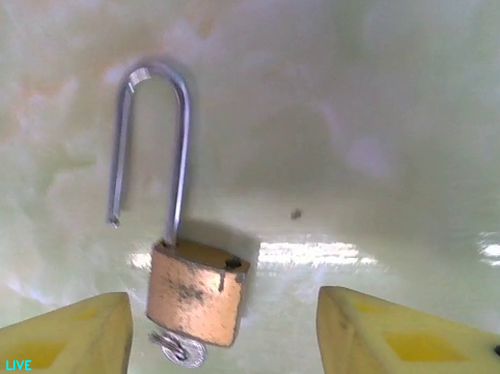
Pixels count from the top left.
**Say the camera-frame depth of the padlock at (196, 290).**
The depth is 119 millimeters.

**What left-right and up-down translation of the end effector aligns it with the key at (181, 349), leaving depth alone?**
The offset is 14 millimeters left and 48 millimeters down.

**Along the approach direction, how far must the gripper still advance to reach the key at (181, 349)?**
Approx. 28 millimeters.

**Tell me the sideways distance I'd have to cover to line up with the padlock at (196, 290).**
8 millimeters left to line up with the padlock at (196, 290).

